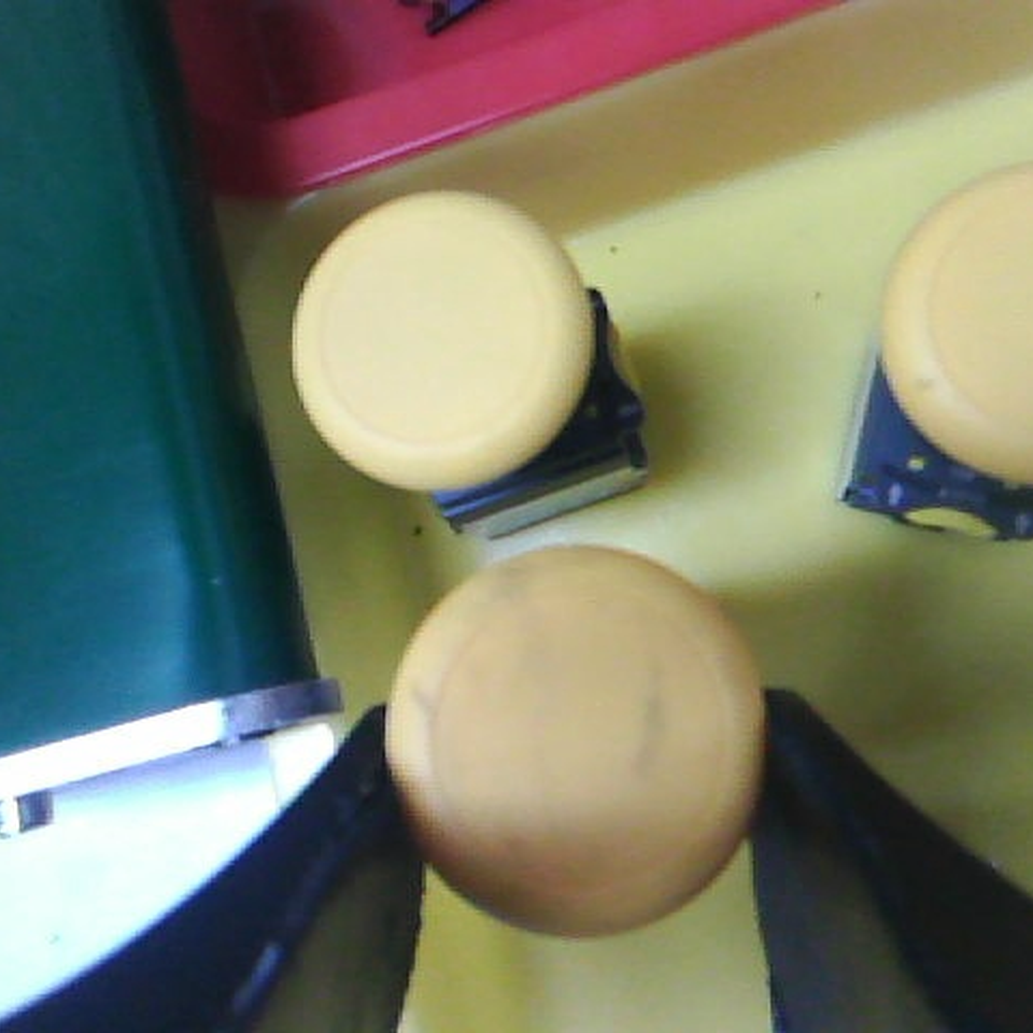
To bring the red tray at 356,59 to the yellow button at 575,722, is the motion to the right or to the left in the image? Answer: right
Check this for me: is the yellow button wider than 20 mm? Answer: yes
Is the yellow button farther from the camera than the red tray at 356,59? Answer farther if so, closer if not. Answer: closer
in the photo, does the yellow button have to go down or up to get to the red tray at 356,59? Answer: up
